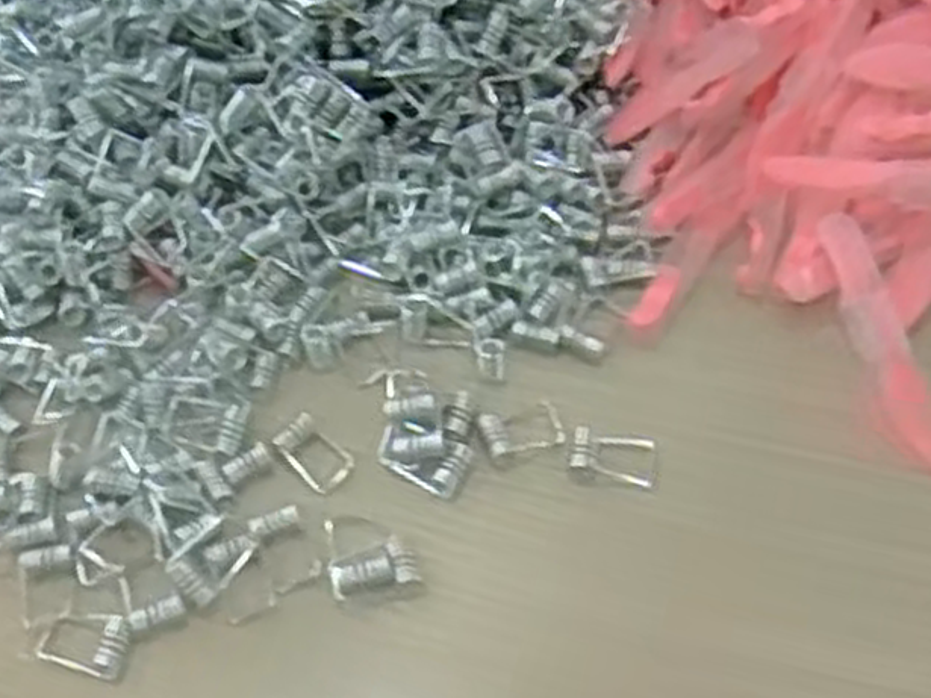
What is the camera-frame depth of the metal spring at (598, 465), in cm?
33.2
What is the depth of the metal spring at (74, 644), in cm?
30.6
